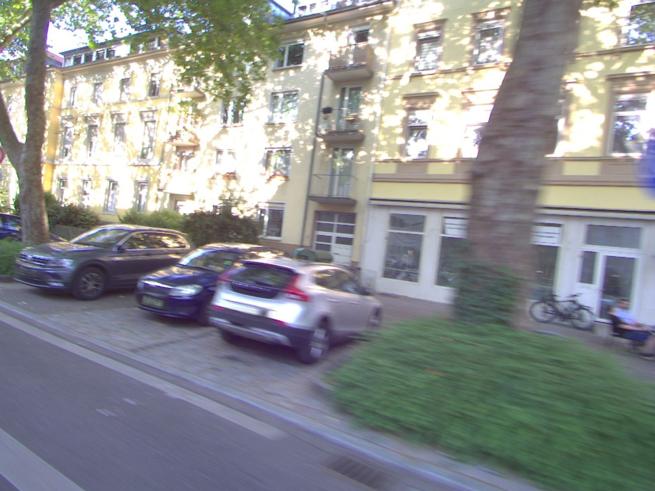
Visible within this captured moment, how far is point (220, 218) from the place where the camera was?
16.4 meters

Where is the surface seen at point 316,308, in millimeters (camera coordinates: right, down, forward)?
(-169, 890, 5899)

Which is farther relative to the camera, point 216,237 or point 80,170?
point 80,170

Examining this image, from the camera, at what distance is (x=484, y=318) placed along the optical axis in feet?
17.4

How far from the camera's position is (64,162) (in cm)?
2966

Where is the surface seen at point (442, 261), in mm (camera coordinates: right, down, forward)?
(4580, 629, 16463)

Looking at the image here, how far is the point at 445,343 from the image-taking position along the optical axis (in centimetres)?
481

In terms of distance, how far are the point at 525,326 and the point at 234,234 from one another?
13.4 m

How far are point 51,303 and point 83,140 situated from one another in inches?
1021

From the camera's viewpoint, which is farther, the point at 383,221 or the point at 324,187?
the point at 324,187

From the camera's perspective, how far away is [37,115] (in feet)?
34.7

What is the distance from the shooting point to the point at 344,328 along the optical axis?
6.83 m

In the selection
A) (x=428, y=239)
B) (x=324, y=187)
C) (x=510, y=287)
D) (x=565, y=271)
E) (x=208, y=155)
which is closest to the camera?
(x=510, y=287)

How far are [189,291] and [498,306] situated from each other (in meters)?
5.06

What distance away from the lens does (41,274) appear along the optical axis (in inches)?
305

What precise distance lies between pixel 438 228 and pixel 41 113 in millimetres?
13876

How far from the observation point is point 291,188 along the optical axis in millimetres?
20082

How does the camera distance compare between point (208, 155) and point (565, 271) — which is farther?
point (208, 155)

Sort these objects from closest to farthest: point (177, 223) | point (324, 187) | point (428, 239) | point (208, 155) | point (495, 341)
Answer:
point (495, 341), point (428, 239), point (177, 223), point (324, 187), point (208, 155)

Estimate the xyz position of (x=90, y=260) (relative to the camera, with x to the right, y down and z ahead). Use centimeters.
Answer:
(-501, 31, 826)

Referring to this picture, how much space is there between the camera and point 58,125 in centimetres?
3053

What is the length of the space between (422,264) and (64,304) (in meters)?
12.8

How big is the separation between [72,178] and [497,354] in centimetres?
3285
